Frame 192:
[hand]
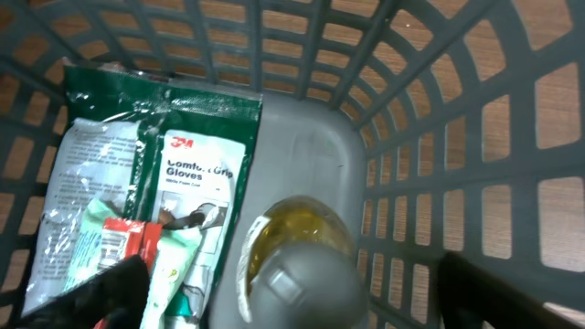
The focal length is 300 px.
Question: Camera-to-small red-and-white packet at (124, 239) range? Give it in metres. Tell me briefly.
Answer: Looks like 0.181 metres.

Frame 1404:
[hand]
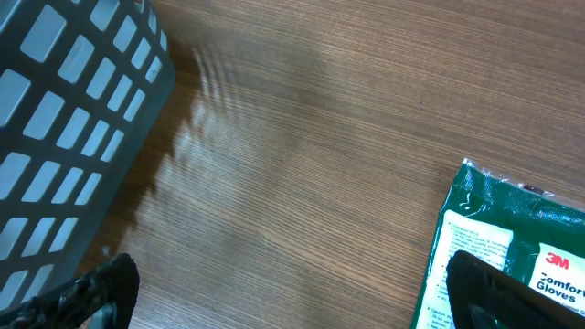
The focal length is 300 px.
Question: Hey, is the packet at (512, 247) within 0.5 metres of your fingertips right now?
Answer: Yes

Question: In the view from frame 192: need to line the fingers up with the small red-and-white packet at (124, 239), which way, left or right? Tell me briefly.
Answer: The small red-and-white packet at (124, 239)? left.

